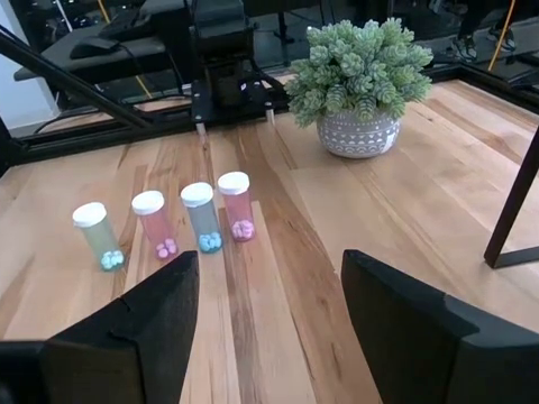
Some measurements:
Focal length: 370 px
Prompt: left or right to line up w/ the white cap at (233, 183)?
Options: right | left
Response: left

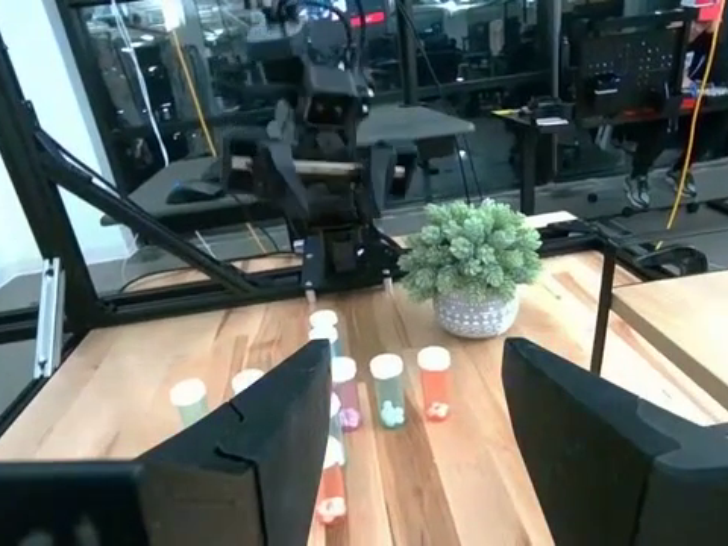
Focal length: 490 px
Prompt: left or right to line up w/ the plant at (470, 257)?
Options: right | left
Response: right

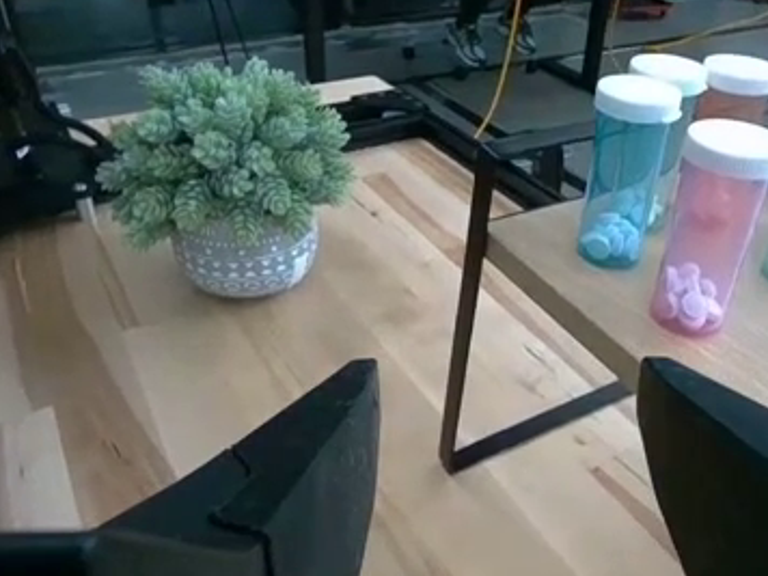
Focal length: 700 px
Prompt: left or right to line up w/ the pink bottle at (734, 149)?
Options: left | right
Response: right

